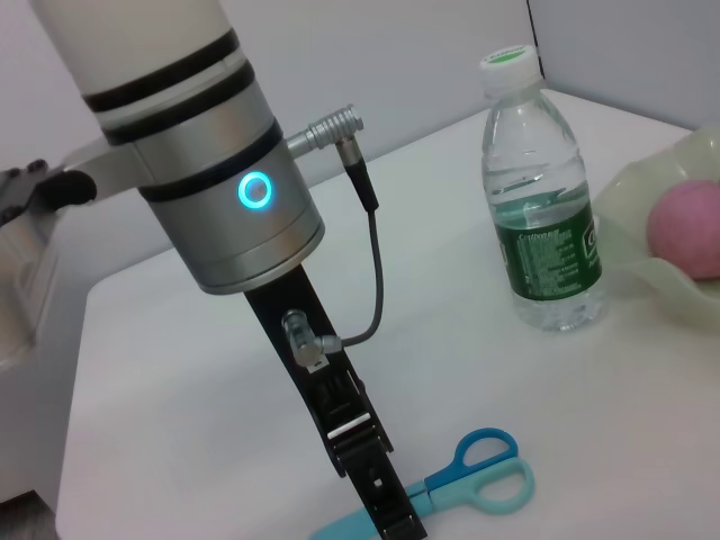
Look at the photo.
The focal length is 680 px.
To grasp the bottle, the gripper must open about 6 centimetres.
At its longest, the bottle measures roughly 18 centimetres.
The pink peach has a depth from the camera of 42 centimetres.
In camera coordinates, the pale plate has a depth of 46 centimetres.
